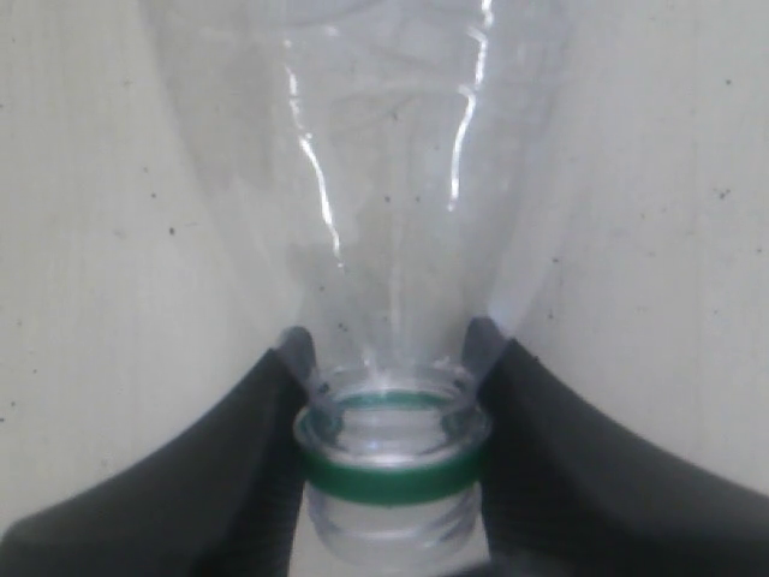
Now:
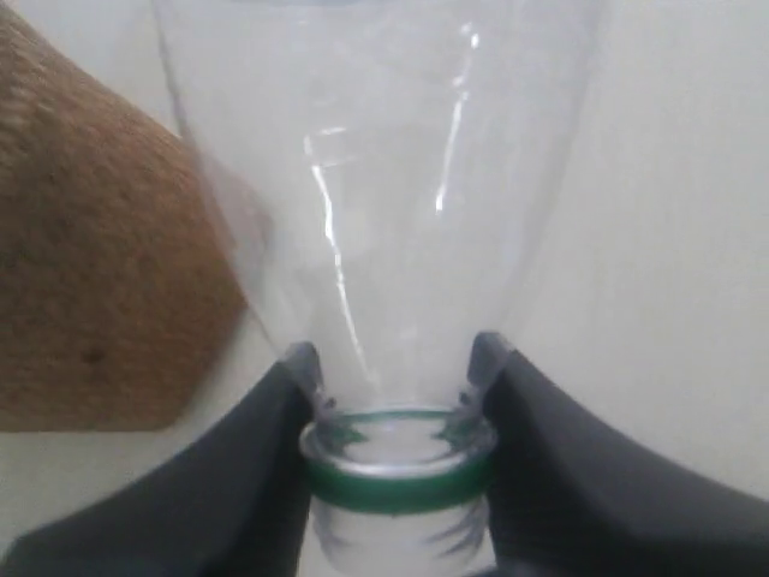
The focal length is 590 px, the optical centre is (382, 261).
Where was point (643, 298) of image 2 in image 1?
out of view
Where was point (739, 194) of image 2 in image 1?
out of view
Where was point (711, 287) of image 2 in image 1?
out of view
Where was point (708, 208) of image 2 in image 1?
out of view
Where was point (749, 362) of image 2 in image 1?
out of view
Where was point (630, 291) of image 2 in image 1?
out of view
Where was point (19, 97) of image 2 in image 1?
out of view
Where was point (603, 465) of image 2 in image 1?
on the gripper
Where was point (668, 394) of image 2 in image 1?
out of view
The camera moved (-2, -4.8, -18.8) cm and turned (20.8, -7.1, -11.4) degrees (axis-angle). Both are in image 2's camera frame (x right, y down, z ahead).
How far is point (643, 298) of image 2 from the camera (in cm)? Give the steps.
Same point in image 1: out of view, so can't triangulate
Estimated depth ≈ 29.9 cm
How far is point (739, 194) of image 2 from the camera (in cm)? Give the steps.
Same point in image 1: out of view, so can't triangulate
Estimated depth ≈ 29.8 cm
